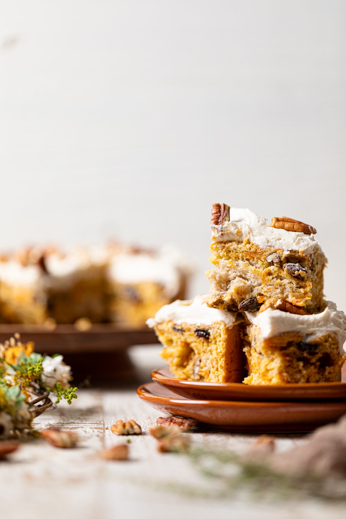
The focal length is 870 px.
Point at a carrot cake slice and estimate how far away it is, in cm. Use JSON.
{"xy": [263, 261], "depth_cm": 49.9}
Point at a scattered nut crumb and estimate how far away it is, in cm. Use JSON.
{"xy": [170, 438], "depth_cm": 44.0}
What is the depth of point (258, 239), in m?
0.498
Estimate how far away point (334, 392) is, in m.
0.443
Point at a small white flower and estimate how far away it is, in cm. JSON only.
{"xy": [55, 371], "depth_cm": 52.7}
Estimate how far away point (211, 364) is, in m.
0.515
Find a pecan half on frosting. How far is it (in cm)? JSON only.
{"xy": [292, 225], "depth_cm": 49.9}
